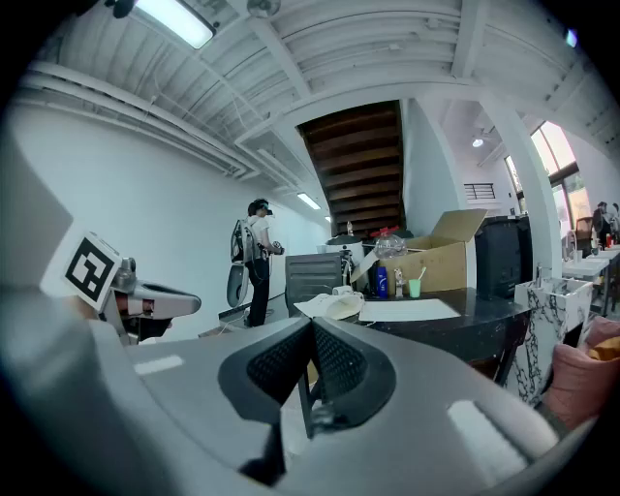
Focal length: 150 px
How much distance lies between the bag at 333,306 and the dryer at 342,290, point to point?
The dryer at 342,290 lies at a distance from the bag at 333,306 of about 1.0 feet.

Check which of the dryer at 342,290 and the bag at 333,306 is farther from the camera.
Between the dryer at 342,290 and the bag at 333,306, the object deeper in the scene is the dryer.

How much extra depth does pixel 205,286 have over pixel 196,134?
The difference in camera distance, pixel 205,286 minus pixel 196,134, is 1.7 feet.

